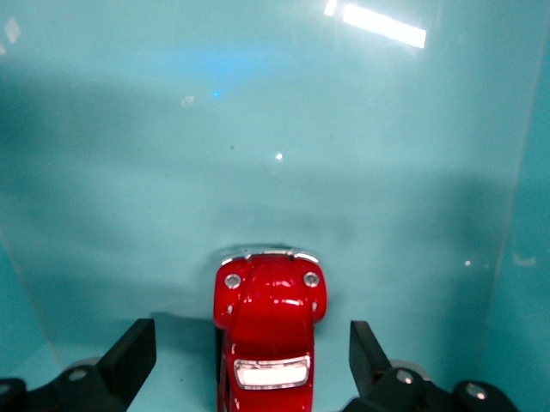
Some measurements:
> Locate the red beetle toy and estimate the distance from the camera (millimetres).
(271,318), 124 mm
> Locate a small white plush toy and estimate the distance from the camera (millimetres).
Small white plush toy not found.
> Do you have the blue box in sight?
Yes.
